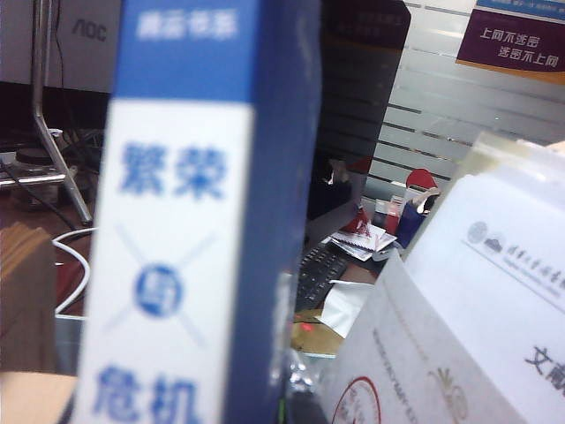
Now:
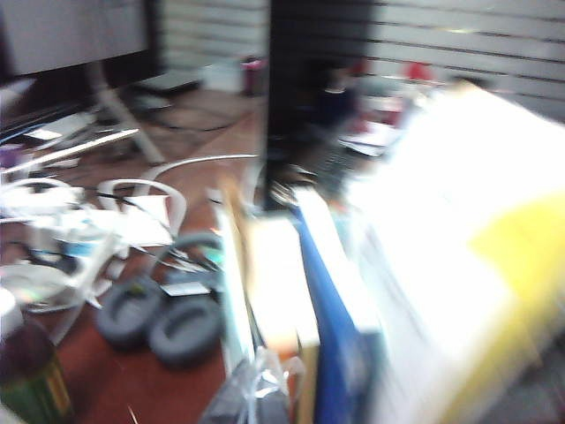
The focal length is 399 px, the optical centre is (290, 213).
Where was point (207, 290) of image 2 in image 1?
out of view
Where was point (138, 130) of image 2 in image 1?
[69, 176]
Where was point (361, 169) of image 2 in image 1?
[347, 276]
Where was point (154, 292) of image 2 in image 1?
out of view
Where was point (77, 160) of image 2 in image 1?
out of view
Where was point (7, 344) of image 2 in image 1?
out of view
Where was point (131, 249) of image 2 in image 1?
out of view
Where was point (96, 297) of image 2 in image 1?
out of view
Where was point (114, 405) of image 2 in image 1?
out of view
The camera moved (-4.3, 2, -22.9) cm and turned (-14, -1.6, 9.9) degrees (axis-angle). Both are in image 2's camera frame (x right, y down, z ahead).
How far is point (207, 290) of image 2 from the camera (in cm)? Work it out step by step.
Match in image 1: out of view, so can't triangulate
Depth ≈ 57.6 cm
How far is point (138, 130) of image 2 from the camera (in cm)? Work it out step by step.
Match in image 1: (69, 176)
Lens distortion: small
Corrected for the turn = (69, 176) rotated by (14, 1.6, -9.9) degrees = (63, 115)
Parallax in x = 63 - 138 = -75 px
Pixels from centre = 63 - 290 = -227 px
Depth = (focal length * move right - pixels from centre * move ahead) / parallax = (399 * (-4.3) - (-227) * (-22.9)) / (-75) = (-1715.7 - 5198.3) / (-75) = -6914 / (-75) = 92.2 cm
